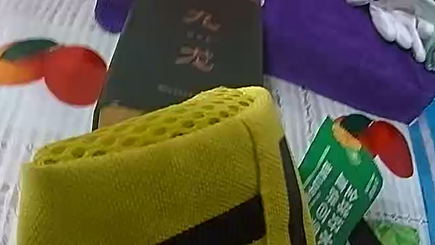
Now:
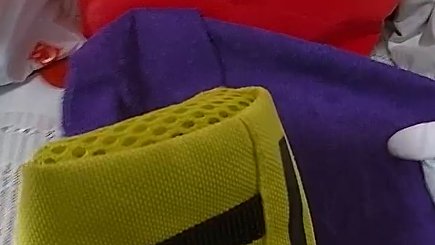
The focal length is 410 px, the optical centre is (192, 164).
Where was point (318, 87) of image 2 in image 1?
out of view
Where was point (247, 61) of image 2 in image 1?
out of view
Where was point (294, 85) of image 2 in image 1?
out of view
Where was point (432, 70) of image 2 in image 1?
out of view
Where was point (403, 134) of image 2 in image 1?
out of view
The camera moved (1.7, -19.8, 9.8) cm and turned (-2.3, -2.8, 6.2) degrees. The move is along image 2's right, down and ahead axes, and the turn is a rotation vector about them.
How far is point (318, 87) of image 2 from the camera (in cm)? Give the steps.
Same point in image 1: out of view, so can't triangulate
Depth by eye ≈ 29.2 cm
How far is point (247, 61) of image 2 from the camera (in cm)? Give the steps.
Same point in image 1: out of view, so can't triangulate
Depth by eye ≈ 28.0 cm
